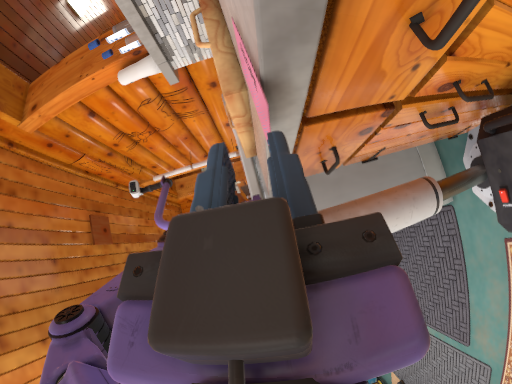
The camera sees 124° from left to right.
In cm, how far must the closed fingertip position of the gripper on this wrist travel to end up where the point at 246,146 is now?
43.8

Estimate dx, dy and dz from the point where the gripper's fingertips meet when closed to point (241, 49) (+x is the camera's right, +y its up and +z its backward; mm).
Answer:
(-10, 107, -35)

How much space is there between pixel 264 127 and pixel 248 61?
60 mm

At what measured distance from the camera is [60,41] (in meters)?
1.278

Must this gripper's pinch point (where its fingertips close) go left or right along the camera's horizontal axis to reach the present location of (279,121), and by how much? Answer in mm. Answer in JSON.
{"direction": "right", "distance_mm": 27}

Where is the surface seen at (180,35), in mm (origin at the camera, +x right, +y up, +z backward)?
(-244, 506, -622)

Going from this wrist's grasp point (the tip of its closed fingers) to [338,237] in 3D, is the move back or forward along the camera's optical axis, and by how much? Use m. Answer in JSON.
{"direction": "back", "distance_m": 0.087}

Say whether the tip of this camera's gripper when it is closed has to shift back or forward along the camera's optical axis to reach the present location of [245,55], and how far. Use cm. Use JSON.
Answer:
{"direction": "forward", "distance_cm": 1.9}

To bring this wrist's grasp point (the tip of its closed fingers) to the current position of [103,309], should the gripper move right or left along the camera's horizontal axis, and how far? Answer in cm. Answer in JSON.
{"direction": "left", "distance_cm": 16.7}

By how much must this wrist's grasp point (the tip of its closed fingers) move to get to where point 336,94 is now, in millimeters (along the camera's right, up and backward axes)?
(91, 81, -76)

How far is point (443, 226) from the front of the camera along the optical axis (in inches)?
39.75

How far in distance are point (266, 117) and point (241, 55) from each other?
0.320 ft

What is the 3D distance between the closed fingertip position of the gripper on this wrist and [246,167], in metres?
0.840

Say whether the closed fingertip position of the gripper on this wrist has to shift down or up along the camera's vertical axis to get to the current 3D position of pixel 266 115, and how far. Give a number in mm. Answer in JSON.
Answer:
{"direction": "up", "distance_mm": 29}

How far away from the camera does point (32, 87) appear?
2.556 feet

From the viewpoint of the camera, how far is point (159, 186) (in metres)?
1.020

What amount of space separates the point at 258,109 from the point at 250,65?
0.166ft

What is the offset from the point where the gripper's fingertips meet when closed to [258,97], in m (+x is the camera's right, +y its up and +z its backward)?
(0.006, 0.050, -0.021)

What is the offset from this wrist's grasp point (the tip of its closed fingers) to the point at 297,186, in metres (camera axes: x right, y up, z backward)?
(0.022, -0.023, 0.053)

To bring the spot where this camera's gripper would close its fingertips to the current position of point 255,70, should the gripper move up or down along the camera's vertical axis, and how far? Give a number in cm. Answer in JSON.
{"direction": "up", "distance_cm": 6.7}
